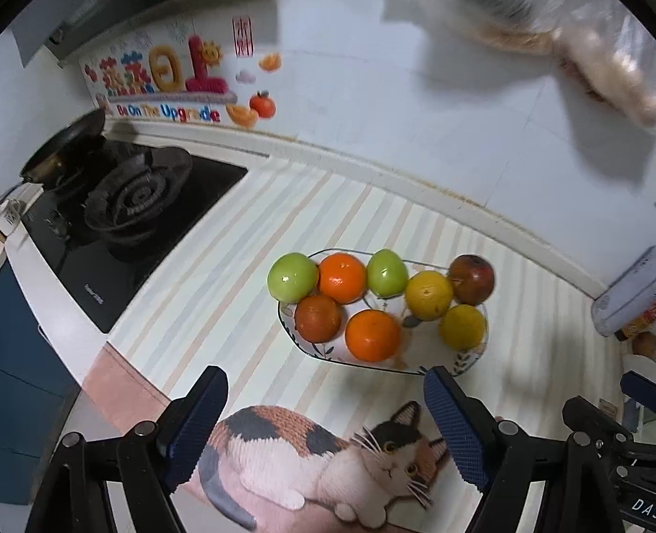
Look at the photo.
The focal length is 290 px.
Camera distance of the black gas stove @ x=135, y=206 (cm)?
Approx. 46.5 cm

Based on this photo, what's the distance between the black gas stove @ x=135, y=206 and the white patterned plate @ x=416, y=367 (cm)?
Approx. 56.1 cm

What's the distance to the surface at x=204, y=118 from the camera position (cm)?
Approx. 57.8 cm

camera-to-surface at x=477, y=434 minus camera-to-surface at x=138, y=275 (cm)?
Approx. -33.2 cm

